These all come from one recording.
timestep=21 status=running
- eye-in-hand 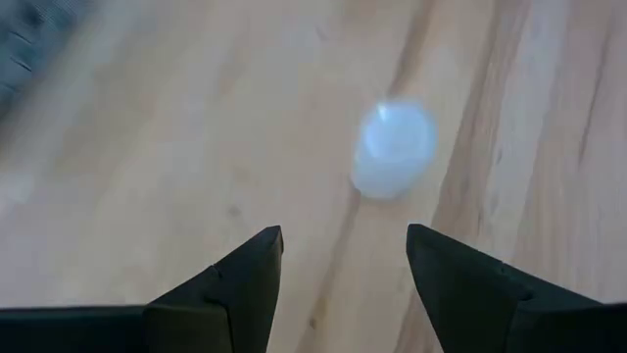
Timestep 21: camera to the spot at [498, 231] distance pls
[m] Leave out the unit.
0.181
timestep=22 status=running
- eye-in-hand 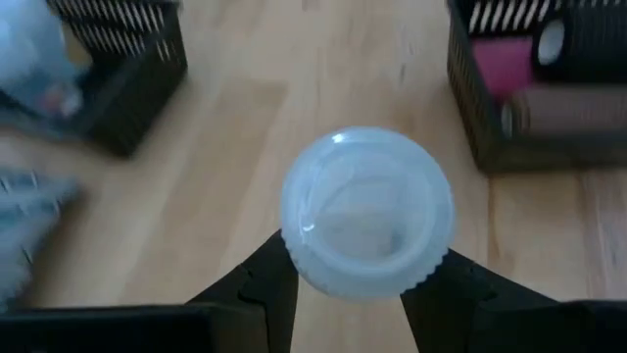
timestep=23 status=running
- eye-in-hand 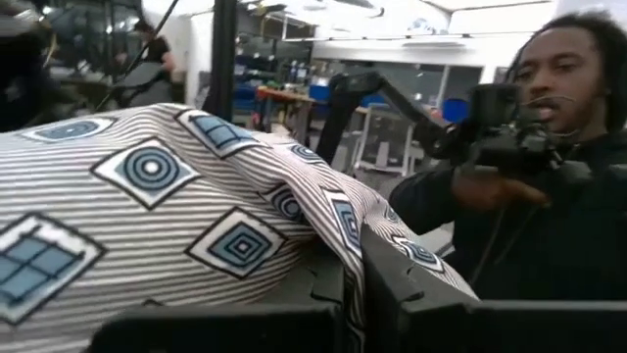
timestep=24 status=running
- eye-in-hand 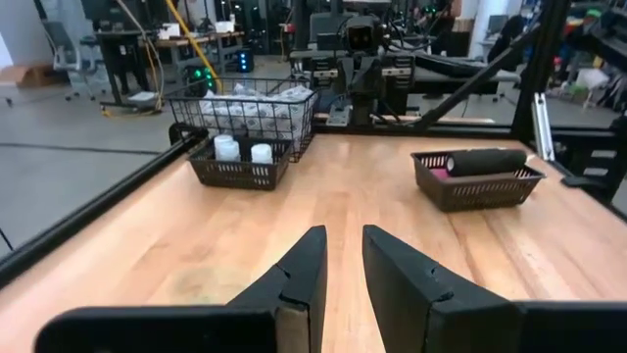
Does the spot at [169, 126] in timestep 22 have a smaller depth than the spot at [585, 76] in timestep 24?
Yes
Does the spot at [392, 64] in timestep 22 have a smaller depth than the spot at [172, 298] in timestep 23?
No
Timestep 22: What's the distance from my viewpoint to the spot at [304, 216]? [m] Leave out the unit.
0.063
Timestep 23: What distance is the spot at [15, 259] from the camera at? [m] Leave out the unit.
0.074
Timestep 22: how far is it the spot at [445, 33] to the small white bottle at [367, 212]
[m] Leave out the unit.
0.240
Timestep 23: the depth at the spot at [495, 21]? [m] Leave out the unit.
4.503
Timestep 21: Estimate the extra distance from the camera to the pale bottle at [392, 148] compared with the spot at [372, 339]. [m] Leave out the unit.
0.027
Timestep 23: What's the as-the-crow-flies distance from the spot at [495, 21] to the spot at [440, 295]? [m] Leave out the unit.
5.612
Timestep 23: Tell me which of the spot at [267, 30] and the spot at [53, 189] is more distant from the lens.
spot at [267, 30]
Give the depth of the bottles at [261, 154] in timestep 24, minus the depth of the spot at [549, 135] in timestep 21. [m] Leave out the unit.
0.318
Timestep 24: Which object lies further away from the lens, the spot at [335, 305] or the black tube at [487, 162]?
black tube at [487, 162]
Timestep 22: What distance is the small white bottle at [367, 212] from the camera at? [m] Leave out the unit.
0.064
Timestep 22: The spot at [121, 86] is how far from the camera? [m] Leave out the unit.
0.169
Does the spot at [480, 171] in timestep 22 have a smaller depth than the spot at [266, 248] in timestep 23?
No
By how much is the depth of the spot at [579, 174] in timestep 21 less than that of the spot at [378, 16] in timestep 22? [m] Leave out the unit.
0.075
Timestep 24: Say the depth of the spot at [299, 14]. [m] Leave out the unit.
1.118
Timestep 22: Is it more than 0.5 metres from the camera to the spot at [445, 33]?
No
